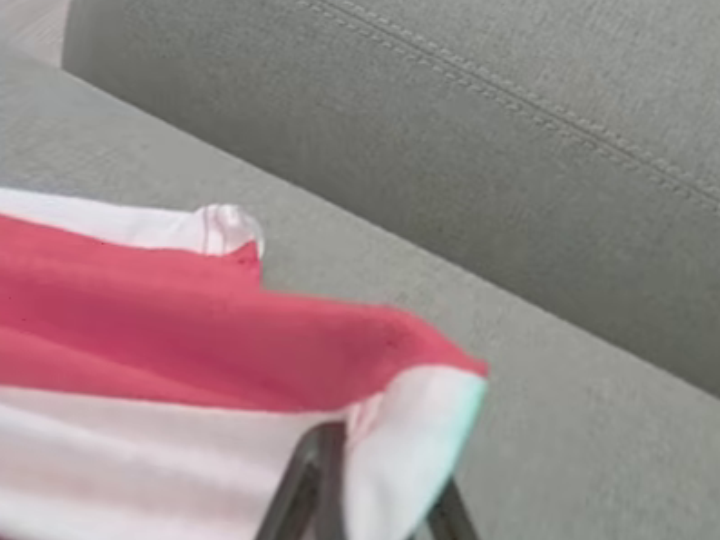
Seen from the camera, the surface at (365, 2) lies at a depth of 438 millimetres.
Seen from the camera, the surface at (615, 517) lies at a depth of 239 millimetres.
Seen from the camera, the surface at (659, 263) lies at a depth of 416 millimetres.
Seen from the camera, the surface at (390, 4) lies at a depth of 437 millimetres.
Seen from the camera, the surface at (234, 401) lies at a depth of 136 millimetres.
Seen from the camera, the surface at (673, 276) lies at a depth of 415 millimetres.
